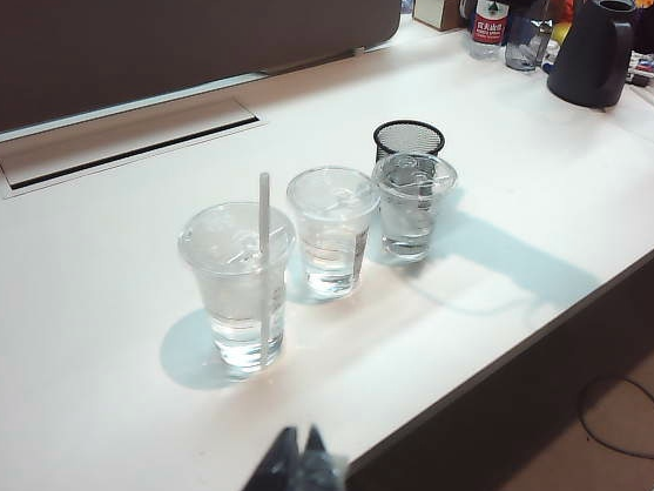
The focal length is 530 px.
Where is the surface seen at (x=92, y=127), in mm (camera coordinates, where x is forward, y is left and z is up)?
(864, 371, 187)

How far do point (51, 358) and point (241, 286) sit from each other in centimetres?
23.1

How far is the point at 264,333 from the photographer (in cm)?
49.2

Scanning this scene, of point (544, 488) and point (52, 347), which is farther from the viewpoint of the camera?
point (544, 488)

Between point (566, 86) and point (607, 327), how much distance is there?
2.826ft

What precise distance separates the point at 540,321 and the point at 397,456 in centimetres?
77.1

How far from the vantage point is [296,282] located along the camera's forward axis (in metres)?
0.61

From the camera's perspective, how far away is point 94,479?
0.44m

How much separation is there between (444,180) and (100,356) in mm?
399

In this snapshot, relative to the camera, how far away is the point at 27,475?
1.465 ft

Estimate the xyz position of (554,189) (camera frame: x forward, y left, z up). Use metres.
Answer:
(0.770, -0.335, 0.082)

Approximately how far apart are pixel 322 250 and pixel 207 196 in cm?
25.4

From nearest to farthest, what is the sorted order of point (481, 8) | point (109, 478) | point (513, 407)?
1. point (109, 478)
2. point (481, 8)
3. point (513, 407)

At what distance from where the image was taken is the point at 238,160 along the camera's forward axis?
0.80m

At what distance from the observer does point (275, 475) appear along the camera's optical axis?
86 millimetres

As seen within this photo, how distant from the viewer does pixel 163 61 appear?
2.898 ft

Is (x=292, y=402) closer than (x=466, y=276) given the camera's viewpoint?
Yes

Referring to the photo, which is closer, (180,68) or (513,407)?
(180,68)

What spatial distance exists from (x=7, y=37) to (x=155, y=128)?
224 millimetres

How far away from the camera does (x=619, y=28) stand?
34.33 inches

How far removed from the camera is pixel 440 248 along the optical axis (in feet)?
2.18

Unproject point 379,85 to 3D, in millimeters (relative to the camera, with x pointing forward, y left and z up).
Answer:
(1018, -102, 309)

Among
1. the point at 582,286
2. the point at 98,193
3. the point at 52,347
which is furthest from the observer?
the point at 98,193
